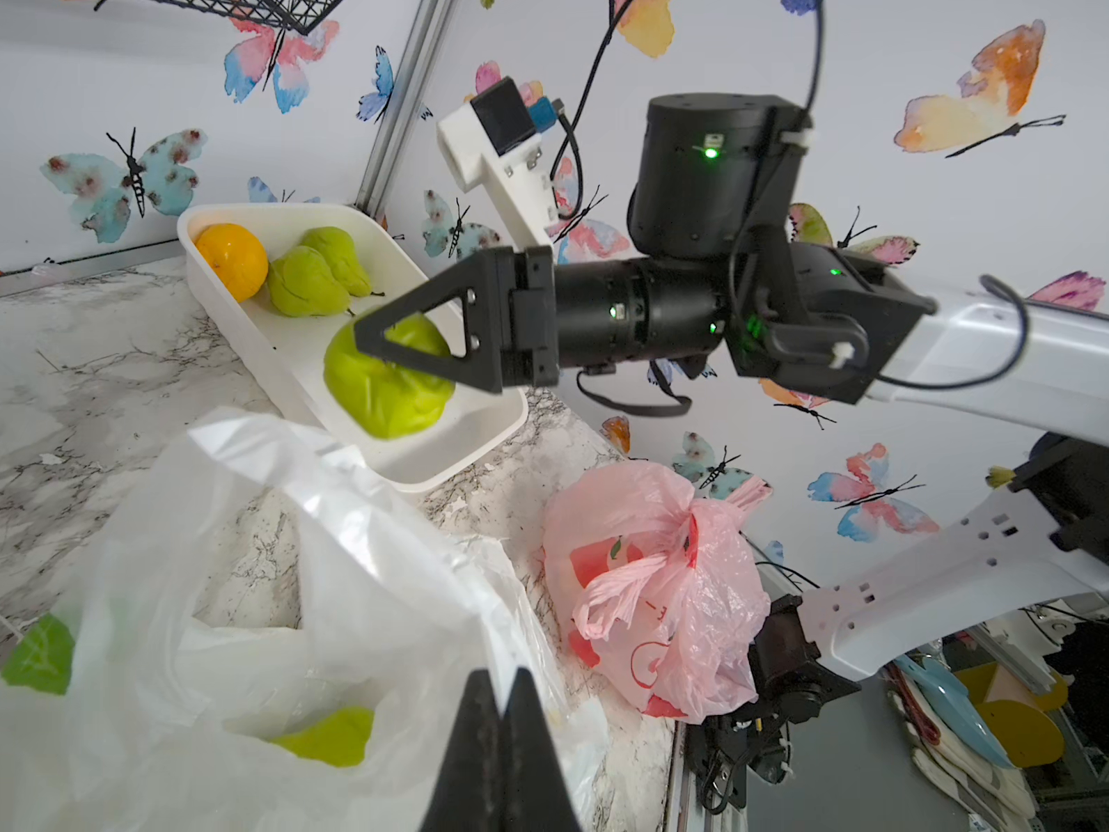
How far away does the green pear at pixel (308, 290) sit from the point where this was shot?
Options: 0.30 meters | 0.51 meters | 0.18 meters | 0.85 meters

0.51 meters

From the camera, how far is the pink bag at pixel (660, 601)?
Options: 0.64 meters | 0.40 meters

0.40 meters

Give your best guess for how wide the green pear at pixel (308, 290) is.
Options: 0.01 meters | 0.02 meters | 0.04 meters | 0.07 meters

0.07 meters

